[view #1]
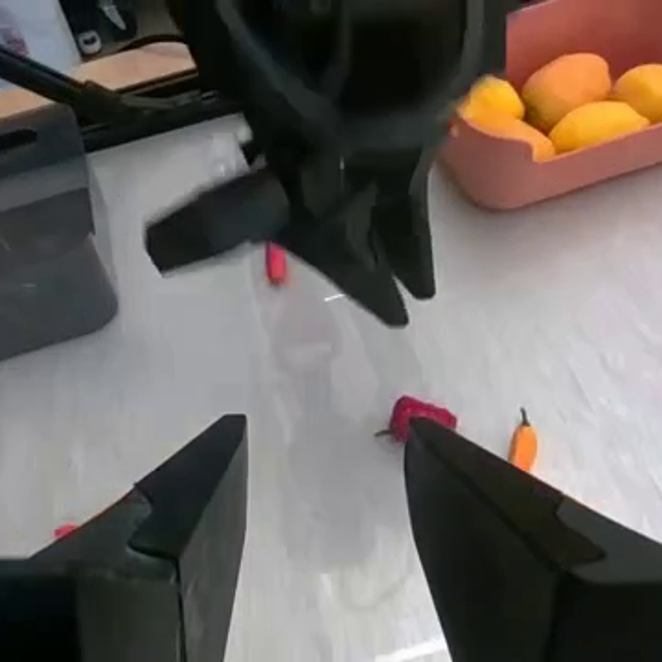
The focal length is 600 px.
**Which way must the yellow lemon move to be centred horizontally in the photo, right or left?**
left

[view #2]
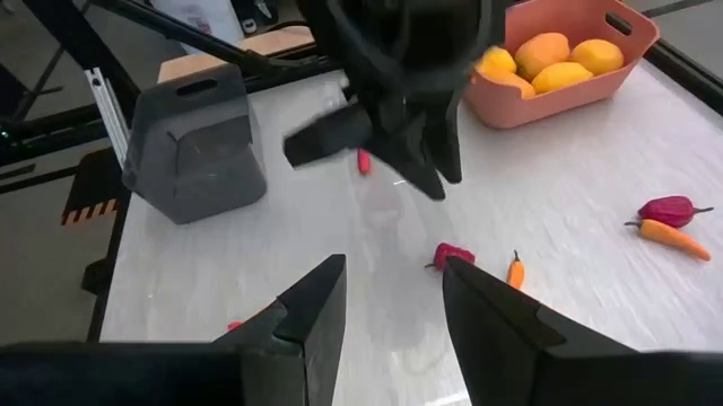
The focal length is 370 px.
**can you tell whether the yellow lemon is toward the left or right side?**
right

